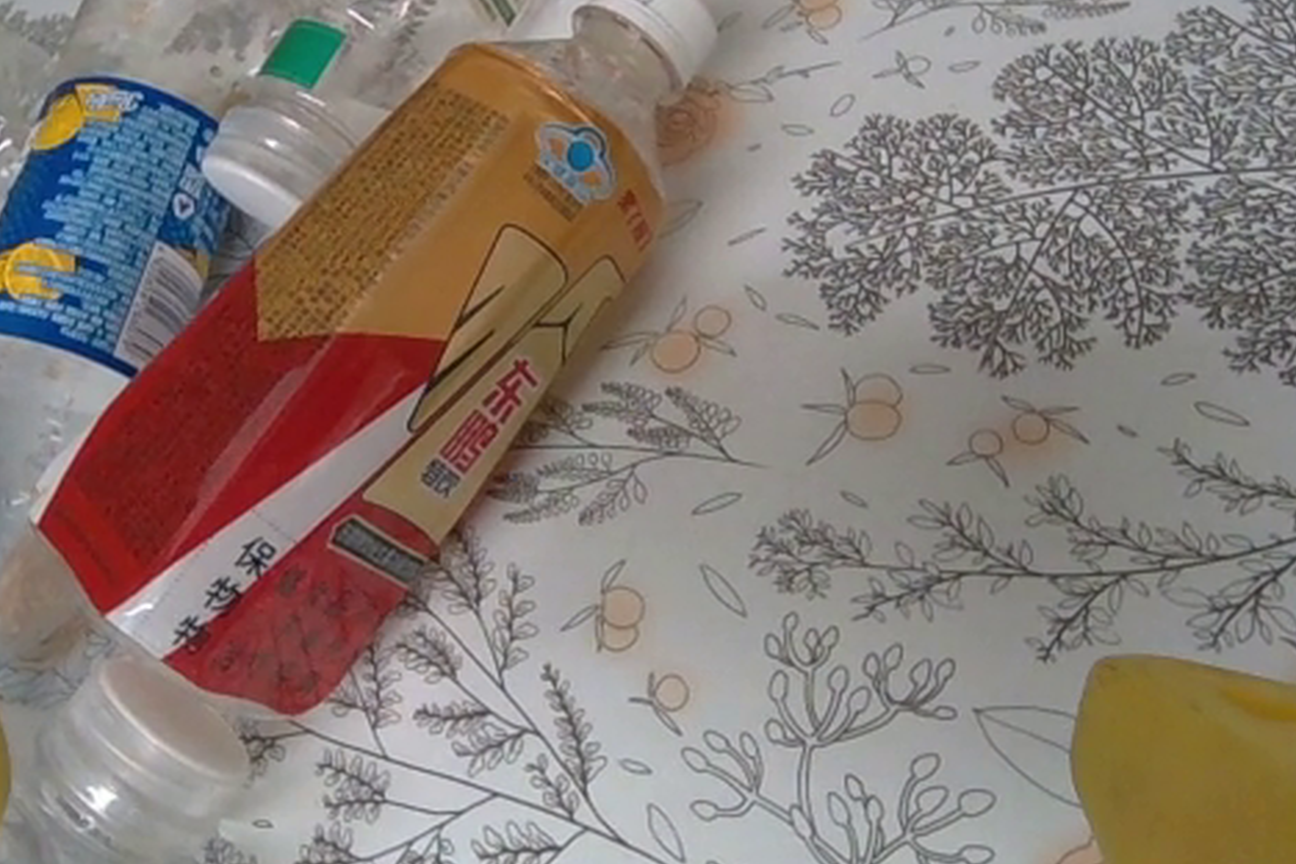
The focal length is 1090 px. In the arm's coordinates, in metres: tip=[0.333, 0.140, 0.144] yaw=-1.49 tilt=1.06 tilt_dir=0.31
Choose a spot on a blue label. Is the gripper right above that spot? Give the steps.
Blue label: at (109, 234)
Going straight down, the gripper lands at: (809, 854)
Offset right in the picture: about -0.141 m
Offset up in the picture: about 0.142 m
Picture right, in the arm's axes = (cos(yaw), sin(yaw)) = (cos(-1.49), sin(-1.49)) = (0.081, -0.997)
Picture up, in the arm's axes = (-sin(yaw), cos(yaw)) = (0.997, 0.081)
Move = offset right * picture right + offset up * picture up = -0.141 * (0.081, -0.997) + 0.142 * (0.997, 0.081) = (0.130, 0.152) m
Target = tip + move = (0.333, 0.140) + (0.130, 0.152) = (0.463, 0.292) m
Distance to move = sqrt(0.130^2 + 0.152^2) = 0.200 m
Lined up (within 0.02 m)? 0.200 >= 0.02, so no
